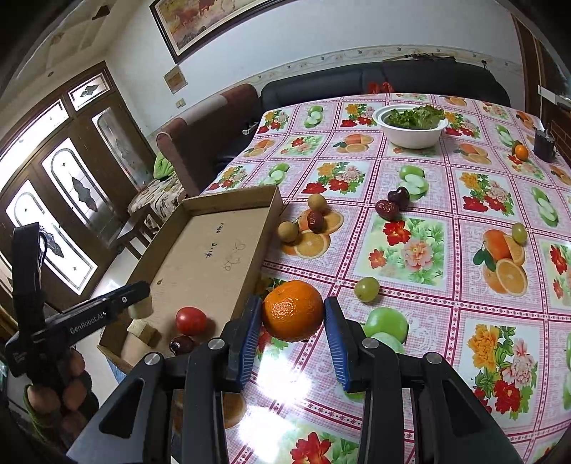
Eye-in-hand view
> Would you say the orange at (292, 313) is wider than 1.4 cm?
yes
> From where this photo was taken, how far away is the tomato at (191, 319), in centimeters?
19.9 cm
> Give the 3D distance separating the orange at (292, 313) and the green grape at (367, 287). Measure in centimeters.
10.5 cm
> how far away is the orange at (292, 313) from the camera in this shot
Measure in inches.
4.2 in
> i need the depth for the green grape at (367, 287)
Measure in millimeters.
186 mm
